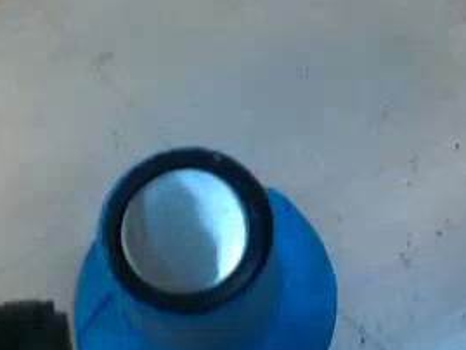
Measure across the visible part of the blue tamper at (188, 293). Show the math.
Actual size ≈ 4.9 cm
Opposite edges: (87, 258), (327, 343)
Size in the image = √((327 − 87)² + (343 − 258)²) = 255 px
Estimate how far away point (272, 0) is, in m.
0.237
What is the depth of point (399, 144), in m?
0.229
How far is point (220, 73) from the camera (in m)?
0.230
